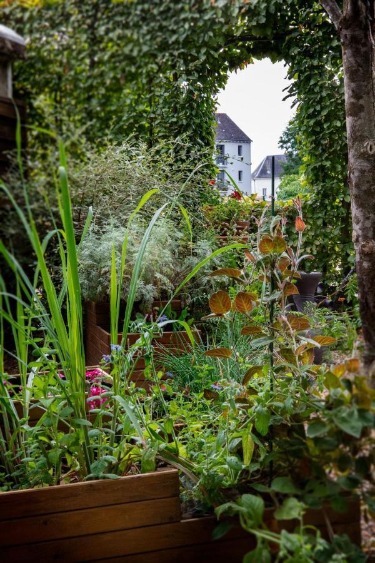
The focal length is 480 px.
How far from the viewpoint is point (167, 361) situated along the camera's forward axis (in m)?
2.41

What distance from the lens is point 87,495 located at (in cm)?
100

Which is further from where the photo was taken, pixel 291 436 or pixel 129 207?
pixel 129 207

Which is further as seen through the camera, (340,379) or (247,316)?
(247,316)

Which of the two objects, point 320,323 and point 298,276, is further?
point 320,323

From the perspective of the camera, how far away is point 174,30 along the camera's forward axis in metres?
1.40

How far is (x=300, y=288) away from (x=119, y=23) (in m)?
2.18

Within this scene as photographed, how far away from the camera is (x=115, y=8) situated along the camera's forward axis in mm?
1104

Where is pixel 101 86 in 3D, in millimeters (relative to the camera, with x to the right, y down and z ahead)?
(-188, -427, 1051)

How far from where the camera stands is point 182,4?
1329mm

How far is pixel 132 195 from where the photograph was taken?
3.16 metres

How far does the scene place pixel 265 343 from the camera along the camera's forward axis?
1.12 meters

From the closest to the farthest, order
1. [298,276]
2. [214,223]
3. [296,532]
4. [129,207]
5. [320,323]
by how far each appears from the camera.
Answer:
[296,532] → [298,276] → [320,323] → [129,207] → [214,223]

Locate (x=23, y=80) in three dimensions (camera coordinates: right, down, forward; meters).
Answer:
(-0.30, -0.37, 0.89)

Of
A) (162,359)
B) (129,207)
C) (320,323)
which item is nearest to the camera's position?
(320,323)

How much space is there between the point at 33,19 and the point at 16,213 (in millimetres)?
367

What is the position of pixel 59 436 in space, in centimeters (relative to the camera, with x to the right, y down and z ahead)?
(-33, 39, 122)

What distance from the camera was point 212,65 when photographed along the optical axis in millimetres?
2713

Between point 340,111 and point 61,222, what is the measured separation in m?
2.71

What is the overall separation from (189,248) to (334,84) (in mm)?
1447

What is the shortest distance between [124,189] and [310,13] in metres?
1.49

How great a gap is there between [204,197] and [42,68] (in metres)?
3.12

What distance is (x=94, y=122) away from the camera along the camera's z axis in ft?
3.39
